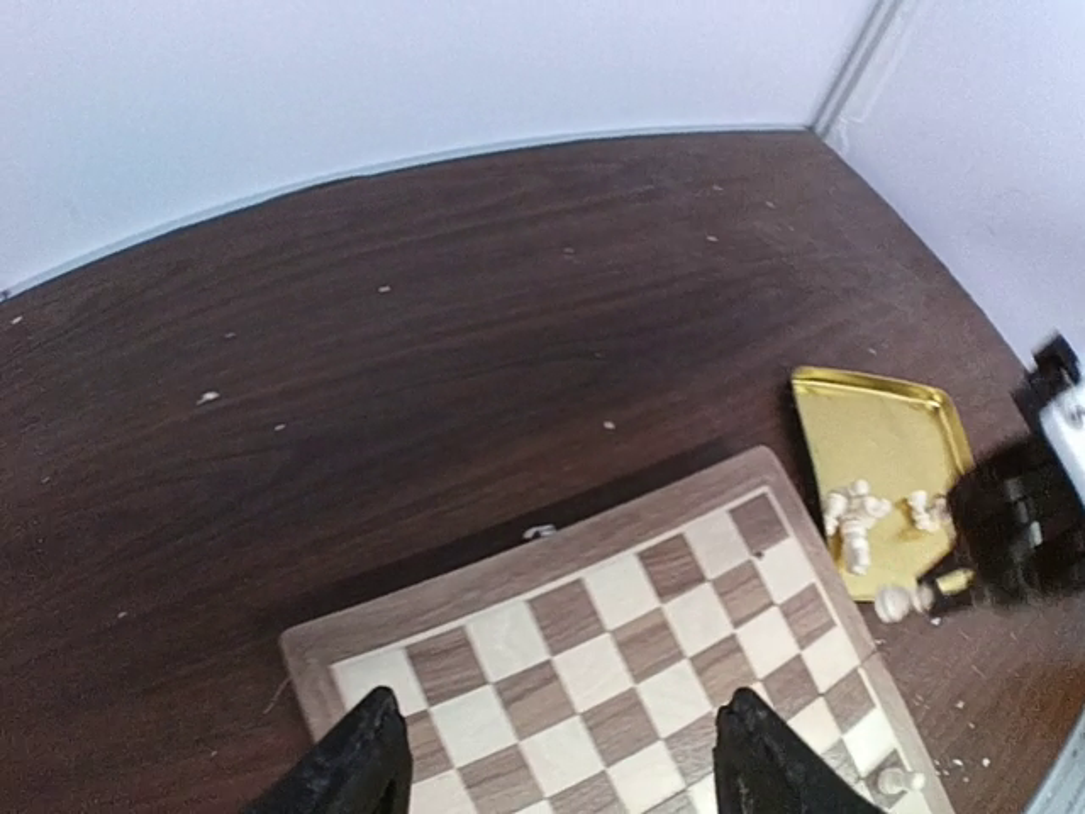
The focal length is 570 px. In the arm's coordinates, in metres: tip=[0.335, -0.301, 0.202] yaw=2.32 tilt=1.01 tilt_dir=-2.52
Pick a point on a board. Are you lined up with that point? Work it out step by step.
Board: pixel (563, 670)
Spot straight below the gripper: (492, 736)
Gap right in the image ≈ 0.031 m
Gap up in the image ≈ 0.032 m
Image right, in the arm's axes = (cos(yaw), sin(yaw)) = (cos(2.32), sin(2.32)) = (-0.681, 0.732)
Image up, in the arm's axes = (-sin(yaw), cos(yaw)) = (-0.732, -0.681)
Move = gap right × image right + gap up × image up = 0.031 × (-0.681, 0.732) + 0.032 × (-0.732, -0.681) = (-0.045, 0.001) m
Target = tip + move = (0.335, -0.301) + (-0.045, 0.001) = (0.290, -0.300) m
Length of the move = √((-0.045)² + 0.001²) = 0.045 m
Lined up (within 0.02 m)? 0.045 ≥ 0.02, so no
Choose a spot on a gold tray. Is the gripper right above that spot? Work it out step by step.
Gold tray: pixel (890, 433)
Spot straight below the gripper: (492, 736)
Gap right in the image ≈ 0.299 m
Gap up in the image ≈ 0.204 m
Image right, in the arm's axes = (cos(yaw), sin(yaw)) = (cos(2.32), sin(2.32)) = (-0.681, 0.732)
Image up, in the arm's axes = (-sin(yaw), cos(yaw)) = (-0.732, -0.681)
Move = gap right × image right + gap up × image up = 0.299 × (-0.681, 0.732) + 0.204 × (-0.732, -0.681) = (-0.353, 0.080) m
Target = tip + move = (0.335, -0.301) + (-0.353, 0.080) = (-0.018, -0.221) m
Length of the move = √((-0.353)² + 0.080²) = 0.362 m
Lined up (within 0.02 m)? 0.362 ≥ 0.02, so no
